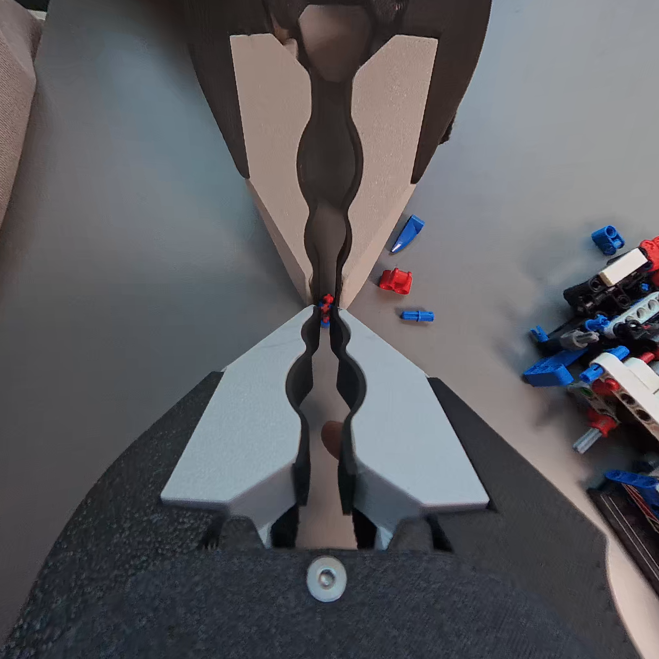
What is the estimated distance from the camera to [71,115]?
17.4 cm

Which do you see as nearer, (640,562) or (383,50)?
(383,50)

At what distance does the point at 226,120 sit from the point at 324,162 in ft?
0.252

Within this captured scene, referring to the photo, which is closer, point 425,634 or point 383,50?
point 425,634

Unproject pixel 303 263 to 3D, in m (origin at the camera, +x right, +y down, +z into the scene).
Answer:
(-0.011, -0.027, 0.143)

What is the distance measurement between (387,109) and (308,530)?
0.170 metres

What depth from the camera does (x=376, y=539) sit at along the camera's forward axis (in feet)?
0.471

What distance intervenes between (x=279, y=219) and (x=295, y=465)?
9.7cm

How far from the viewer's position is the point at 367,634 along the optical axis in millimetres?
43

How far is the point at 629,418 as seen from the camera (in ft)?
0.499

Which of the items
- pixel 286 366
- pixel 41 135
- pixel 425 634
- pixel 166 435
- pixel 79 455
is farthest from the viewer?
pixel 41 135

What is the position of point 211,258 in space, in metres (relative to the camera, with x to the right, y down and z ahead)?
(-0.059, -0.035, 0.169)

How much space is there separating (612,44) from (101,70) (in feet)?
1.005

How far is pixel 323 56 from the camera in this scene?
0.127m

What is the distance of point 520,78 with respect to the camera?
21.1 centimetres

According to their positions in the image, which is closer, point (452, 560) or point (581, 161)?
point (452, 560)

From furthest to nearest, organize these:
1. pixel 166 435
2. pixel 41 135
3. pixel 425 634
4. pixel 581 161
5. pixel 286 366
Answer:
pixel 581 161
pixel 41 135
pixel 286 366
pixel 166 435
pixel 425 634

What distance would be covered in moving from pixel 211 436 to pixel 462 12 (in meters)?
0.137

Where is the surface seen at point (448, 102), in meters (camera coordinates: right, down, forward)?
(0.039, -0.074, 0.113)

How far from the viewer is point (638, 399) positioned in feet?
0.457

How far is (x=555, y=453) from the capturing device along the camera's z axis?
169mm

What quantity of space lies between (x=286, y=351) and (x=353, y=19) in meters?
0.113

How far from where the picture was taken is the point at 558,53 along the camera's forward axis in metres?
0.218
